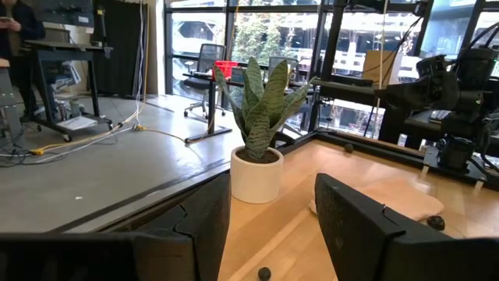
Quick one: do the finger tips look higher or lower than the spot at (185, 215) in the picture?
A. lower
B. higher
B
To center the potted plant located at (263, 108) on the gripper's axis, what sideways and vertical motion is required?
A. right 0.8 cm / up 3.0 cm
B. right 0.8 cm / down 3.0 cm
B
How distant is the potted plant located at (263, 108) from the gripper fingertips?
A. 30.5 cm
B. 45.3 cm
A
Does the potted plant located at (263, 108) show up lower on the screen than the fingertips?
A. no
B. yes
A
